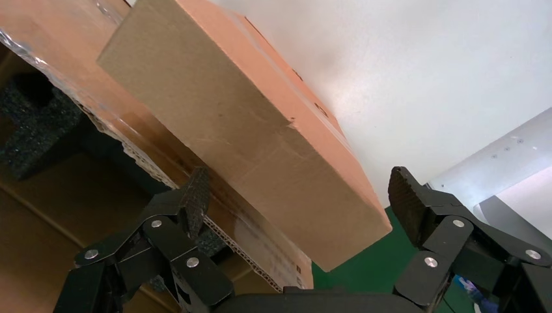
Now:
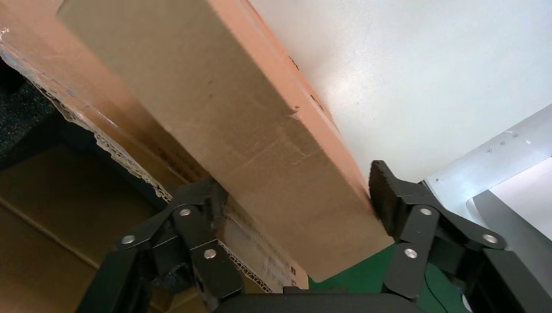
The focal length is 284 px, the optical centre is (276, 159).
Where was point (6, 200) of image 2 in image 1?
[33, 205]
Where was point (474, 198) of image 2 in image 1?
[481, 204]
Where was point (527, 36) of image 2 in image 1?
[519, 47]
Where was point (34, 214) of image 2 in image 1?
[57, 219]
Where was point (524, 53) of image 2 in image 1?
[517, 62]
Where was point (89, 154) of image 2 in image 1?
[107, 162]
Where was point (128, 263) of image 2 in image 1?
on the gripper
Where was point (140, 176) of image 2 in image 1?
[161, 179]
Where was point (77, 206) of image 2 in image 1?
[96, 211]
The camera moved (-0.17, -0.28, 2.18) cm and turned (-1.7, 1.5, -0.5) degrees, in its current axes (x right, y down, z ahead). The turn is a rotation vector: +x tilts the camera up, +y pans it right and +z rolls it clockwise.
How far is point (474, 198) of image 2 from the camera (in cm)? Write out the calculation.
Match in image 1: (481, 204)
Lens distortion: small
Without the rotation = (481, 204) rotated by (1.7, -1.5, 0.5) degrees = (469, 196)
Shift in x = 469 - 474 = -5 px, too small to triangulate
Estimated depth: about 87.5 cm
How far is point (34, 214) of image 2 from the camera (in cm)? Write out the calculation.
Match in image 1: (57, 219)
Lens distortion: small
Without the rotation = (57, 219) rotated by (1.7, -1.5, 0.5) degrees = (46, 209)
Shift in x = 46 - 34 = 12 px
Pixels from centre = 46 - 276 = -230 px
Depth = (focal length * move right - pixels from centre * move ahead) / shift = (284 * (-0.17) - (-230) * 2.18) / 12 = (-48.28 - (-501.4)) / 12 = 453.12 / 12 = 37.8 cm
